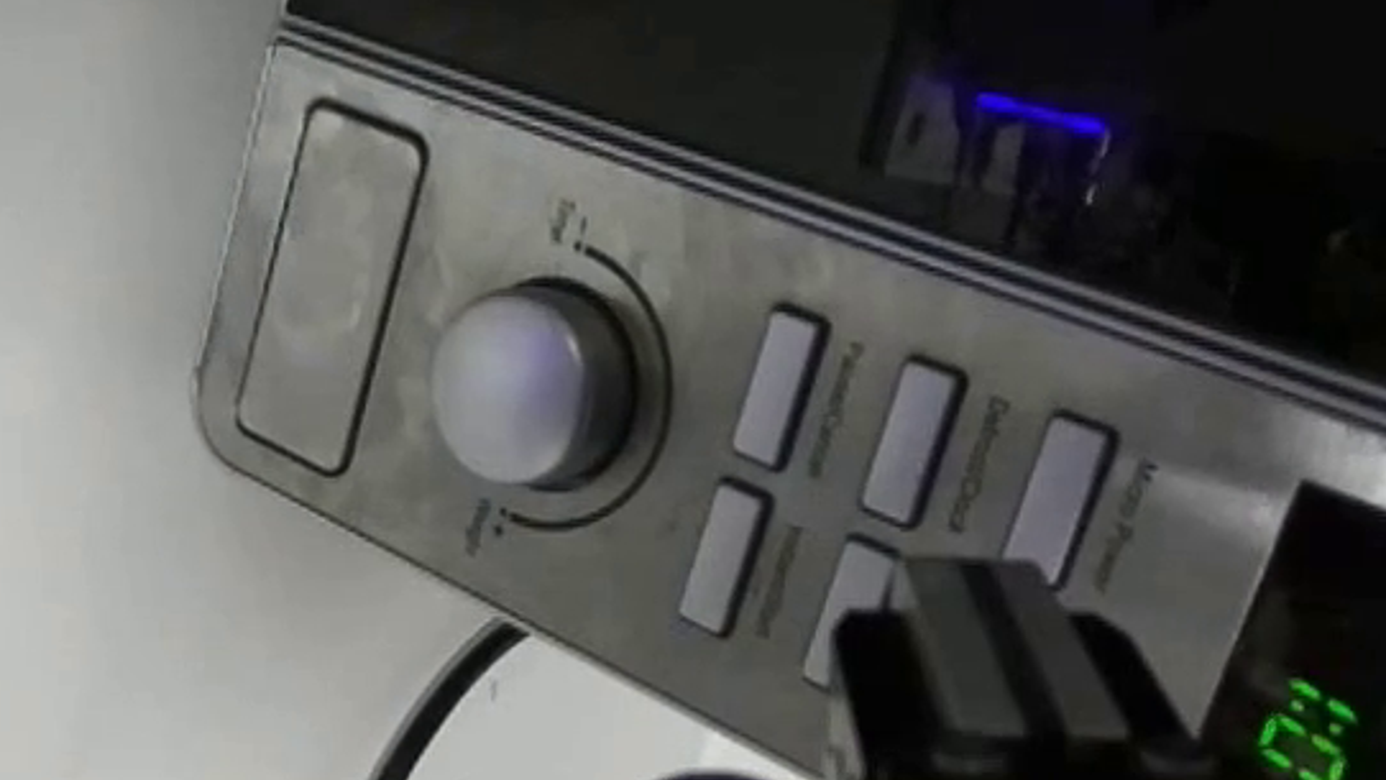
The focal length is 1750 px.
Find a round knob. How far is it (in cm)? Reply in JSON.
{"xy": [535, 390], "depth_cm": 26.0}
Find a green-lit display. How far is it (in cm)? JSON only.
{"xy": [1351, 617], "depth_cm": 21.3}
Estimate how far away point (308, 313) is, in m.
0.297
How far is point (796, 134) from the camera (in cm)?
24.7
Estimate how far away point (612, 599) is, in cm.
26.8
